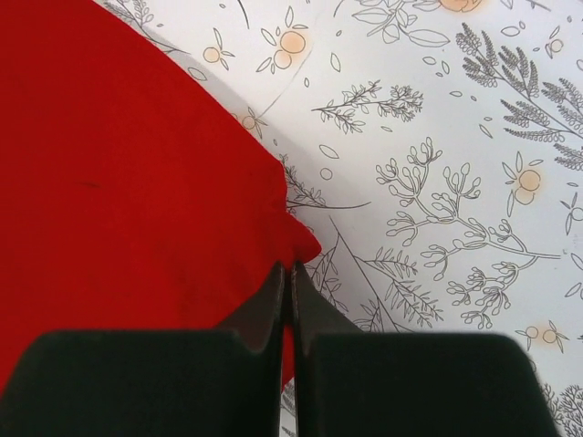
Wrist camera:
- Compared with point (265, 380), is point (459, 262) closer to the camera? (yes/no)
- no
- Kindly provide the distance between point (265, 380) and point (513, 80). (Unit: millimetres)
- 196 millimetres
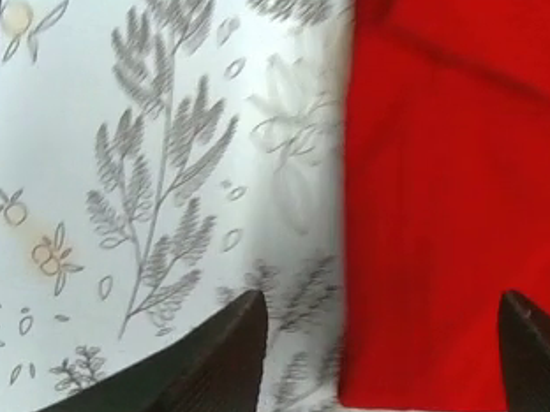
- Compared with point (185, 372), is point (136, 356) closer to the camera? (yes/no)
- no
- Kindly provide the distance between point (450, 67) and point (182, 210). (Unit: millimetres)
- 85 millimetres
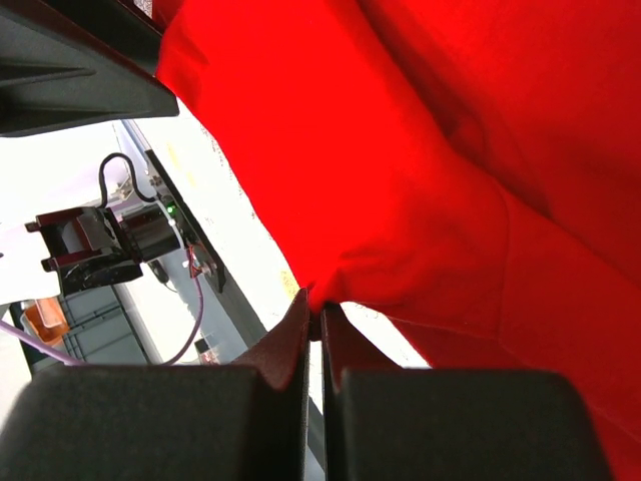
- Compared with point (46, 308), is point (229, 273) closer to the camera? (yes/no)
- yes
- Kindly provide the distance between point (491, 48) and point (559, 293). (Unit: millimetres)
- 56 millimetres
